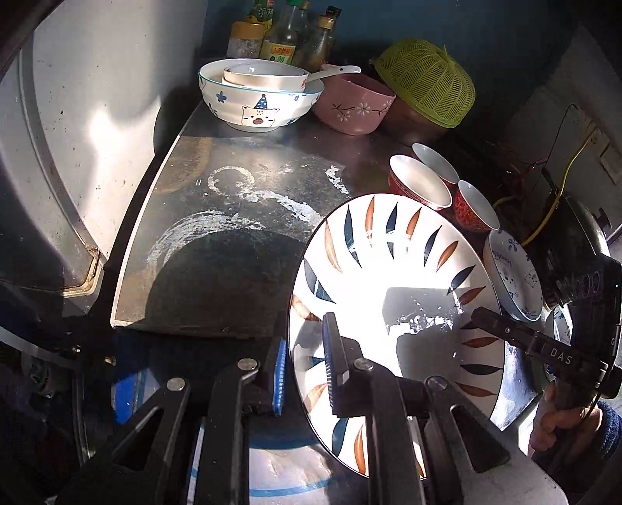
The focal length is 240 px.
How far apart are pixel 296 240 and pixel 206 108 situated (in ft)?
1.06

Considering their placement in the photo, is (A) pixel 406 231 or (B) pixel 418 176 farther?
(B) pixel 418 176

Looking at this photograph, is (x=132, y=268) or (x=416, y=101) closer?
(x=132, y=268)

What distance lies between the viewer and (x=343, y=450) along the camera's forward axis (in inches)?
3.38

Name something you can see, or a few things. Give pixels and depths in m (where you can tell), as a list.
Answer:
- metal counter (233, 217): 0.236 m
- pink bowl (353, 104): 0.339 m
- bear bowl (260, 97): 0.239 m
- green mesh cover (427, 89)

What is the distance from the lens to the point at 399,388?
65mm

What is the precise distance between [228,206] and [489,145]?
64.9 centimetres

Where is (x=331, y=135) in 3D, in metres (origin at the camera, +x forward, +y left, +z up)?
(0.392, -0.038, 0.225)

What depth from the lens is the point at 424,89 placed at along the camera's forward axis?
1.088 feet

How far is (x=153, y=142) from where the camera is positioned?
29.4 centimetres

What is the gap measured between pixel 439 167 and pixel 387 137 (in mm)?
142

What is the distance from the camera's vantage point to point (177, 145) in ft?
0.89

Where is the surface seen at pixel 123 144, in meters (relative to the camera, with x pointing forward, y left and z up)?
(0.204, 0.233, 0.144)

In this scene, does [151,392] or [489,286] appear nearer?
[151,392]

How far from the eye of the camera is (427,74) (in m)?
0.31

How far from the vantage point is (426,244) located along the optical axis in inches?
7.31

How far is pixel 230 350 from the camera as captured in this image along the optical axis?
0.571 feet

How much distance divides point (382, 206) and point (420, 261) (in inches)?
2.34
